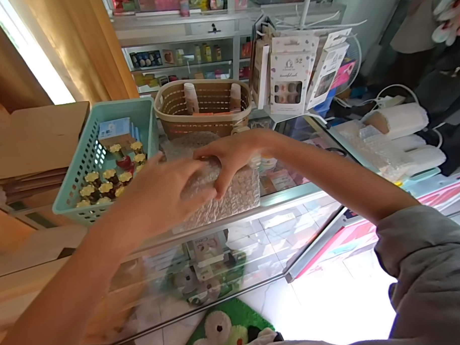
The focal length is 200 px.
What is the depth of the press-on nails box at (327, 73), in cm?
39.9
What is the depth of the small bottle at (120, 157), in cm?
41.4
